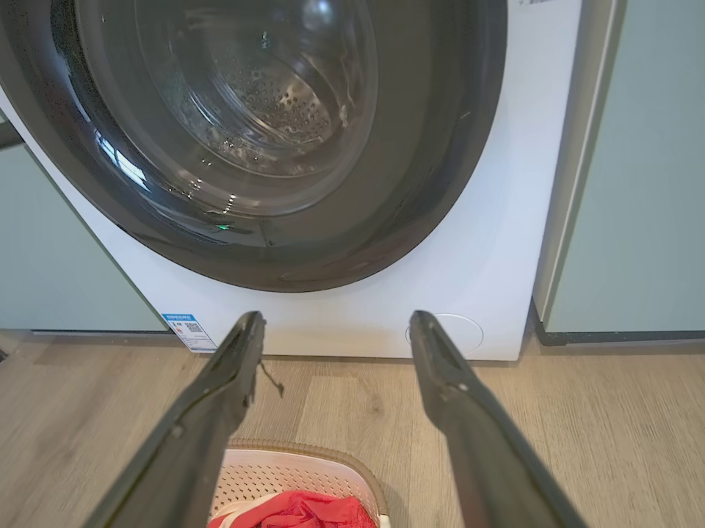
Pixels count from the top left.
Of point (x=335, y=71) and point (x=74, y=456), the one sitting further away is point (x=74, y=456).
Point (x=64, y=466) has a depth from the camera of 59.8 cm.
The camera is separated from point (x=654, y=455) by 47.2 cm.
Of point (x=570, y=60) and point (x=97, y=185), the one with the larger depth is point (x=97, y=185).
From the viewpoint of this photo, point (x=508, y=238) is 42.5 cm away.
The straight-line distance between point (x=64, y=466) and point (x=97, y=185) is 52.9 cm.
